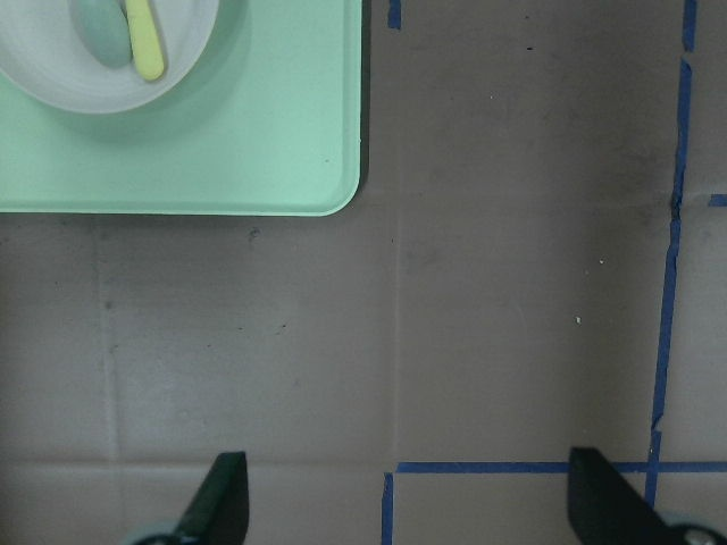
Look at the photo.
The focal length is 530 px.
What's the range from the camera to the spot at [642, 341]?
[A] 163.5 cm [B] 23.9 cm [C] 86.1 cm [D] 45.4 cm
D
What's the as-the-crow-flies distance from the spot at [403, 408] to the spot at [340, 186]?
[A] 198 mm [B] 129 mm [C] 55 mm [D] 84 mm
A
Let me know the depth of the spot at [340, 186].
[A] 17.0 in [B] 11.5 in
A
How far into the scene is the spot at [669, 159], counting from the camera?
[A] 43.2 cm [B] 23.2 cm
A
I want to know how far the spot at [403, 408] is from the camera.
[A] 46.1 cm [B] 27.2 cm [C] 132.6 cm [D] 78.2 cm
A
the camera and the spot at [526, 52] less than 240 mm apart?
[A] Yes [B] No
B
